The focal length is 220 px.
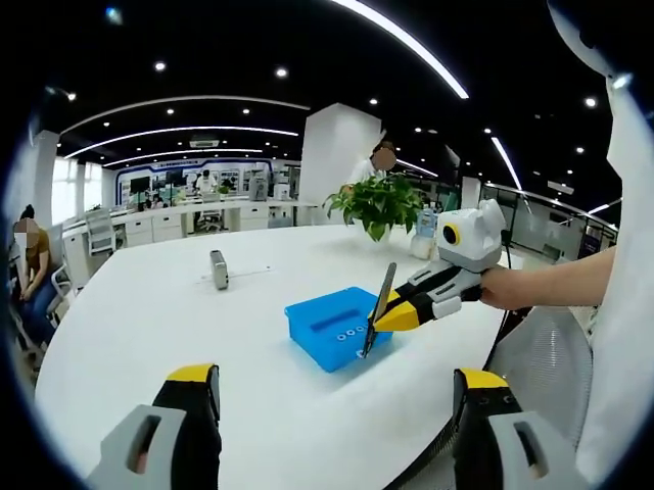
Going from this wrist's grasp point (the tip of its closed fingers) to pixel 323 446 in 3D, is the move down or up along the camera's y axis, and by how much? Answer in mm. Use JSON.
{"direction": "down", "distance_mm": 132}

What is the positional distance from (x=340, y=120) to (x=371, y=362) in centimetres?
332.0

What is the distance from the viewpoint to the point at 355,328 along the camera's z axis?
37.8 cm

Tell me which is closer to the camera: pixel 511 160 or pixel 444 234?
pixel 444 234

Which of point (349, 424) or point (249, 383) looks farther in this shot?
point (249, 383)

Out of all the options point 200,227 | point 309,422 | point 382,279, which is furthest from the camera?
point 200,227

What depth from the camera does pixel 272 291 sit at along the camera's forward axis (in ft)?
1.603

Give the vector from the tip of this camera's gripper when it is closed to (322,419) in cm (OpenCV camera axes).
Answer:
(-2.3, 11.9, 8.5)

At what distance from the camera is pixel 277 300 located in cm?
45.0

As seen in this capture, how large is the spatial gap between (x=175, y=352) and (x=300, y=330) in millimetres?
215

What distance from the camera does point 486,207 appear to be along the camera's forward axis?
18.8 centimetres

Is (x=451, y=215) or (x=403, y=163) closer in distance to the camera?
(x=451, y=215)

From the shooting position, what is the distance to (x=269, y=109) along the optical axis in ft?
11.157

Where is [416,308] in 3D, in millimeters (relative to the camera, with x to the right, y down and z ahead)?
(78, 45, 206)

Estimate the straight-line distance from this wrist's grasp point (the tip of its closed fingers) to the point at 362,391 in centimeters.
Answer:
17.1

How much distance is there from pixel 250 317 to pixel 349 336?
0.621 ft

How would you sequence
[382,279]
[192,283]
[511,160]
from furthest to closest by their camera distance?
1. [511,160]
2. [382,279]
3. [192,283]

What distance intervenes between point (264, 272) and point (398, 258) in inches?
19.69

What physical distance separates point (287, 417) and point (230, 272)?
470 mm

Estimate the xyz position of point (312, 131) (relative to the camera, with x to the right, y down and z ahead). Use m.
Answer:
(-0.475, -2.308, 3.204)

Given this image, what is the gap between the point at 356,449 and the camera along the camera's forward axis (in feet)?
0.537

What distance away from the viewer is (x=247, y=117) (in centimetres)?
366.6

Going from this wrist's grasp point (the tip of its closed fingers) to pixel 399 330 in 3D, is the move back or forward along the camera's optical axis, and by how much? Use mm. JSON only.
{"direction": "forward", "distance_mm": 98}

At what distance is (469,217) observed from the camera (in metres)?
0.198

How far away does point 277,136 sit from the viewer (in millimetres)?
4808

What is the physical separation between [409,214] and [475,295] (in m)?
0.620

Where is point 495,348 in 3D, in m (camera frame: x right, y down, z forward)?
(0.306, 0.167, 0.320)
